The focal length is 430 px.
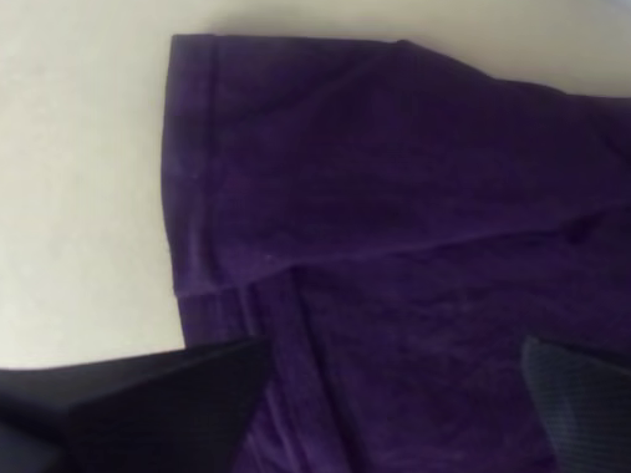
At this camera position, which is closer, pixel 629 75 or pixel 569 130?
pixel 569 130

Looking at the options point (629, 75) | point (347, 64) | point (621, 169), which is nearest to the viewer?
point (347, 64)

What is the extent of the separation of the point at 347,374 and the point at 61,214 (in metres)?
0.155

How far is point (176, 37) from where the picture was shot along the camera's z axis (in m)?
0.187

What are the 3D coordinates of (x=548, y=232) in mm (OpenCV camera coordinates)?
(134, -3, 224)

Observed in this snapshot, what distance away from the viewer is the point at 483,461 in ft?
0.632

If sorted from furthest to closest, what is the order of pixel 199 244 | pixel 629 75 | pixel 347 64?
pixel 629 75, pixel 347 64, pixel 199 244

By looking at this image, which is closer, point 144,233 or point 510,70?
point 144,233

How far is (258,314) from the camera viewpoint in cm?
18.4

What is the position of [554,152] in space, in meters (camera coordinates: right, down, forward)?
(0.140, -0.051, 0.223)

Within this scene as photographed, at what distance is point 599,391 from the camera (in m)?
0.064

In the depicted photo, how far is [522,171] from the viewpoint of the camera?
0.706 ft

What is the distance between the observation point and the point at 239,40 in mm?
192

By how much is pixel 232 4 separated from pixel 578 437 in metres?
0.260

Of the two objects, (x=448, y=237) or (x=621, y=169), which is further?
(x=621, y=169)

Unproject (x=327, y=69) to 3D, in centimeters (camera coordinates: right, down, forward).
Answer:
(0.4, -8.1, 19.7)

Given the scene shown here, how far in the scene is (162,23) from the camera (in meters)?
0.213

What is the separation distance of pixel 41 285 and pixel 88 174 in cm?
5.7

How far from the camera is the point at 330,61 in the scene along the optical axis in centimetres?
20.0

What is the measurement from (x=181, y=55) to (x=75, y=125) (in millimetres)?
66

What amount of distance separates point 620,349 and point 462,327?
13.2cm

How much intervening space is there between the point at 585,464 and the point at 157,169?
20.1 cm

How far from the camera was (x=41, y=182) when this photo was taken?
0.181m
